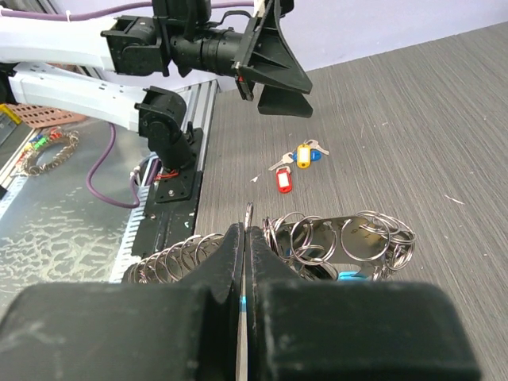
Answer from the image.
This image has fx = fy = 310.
Which way is the yellow-tagged key at (x=304, y=150) from the fingertips, left or right, and how far in metres?
right 0.096 m
left or right of the gripper, the red-tagged key at (x=284, y=184)?
right
How far forward until the jaws are level with the yellow-tagged key at (x=304, y=150) in metres?
around 0.318 m
In the direction the gripper is pointing, how far off is the red-tagged key at (x=284, y=184) in metres?
around 0.253 m
